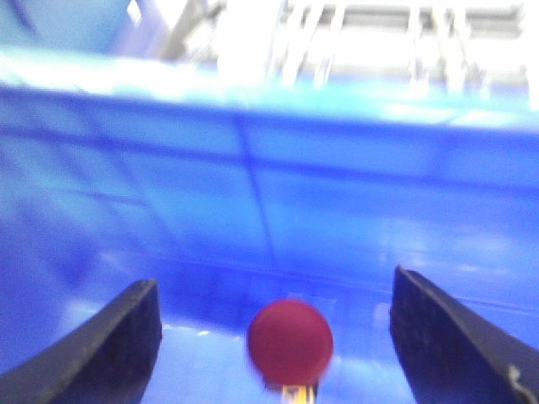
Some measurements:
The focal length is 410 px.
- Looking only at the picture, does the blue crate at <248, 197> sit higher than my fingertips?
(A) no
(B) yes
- B
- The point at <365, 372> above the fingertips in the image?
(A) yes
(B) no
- B
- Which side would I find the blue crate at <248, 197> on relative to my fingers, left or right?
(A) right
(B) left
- B
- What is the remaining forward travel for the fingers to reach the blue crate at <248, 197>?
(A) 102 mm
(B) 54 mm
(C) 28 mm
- A
